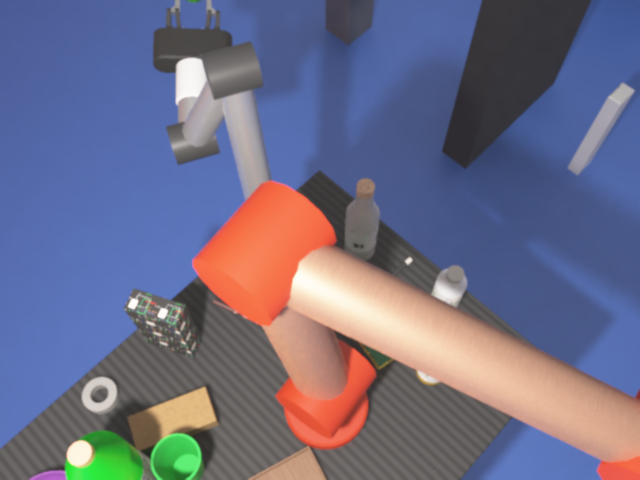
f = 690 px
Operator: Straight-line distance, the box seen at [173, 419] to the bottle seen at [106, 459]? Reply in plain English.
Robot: The box seen at [173, 419] and the bottle seen at [106, 459] sit about 26.0cm from each other.
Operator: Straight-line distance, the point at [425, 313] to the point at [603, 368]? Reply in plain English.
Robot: The point at [425, 313] and the point at [603, 368] sit about 161.9cm from each other.
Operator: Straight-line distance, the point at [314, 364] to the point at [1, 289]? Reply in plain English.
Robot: The point at [314, 364] and the point at [1, 289] sit about 171.7cm from each other.
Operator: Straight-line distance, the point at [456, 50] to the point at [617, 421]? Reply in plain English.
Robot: The point at [456, 50] and the point at [617, 421] sit about 218.3cm from each other.
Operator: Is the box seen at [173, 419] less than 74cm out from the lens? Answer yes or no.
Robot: No.
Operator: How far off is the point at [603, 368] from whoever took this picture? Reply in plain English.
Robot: The range from the camera to the point at [603, 368] is 213.9cm.
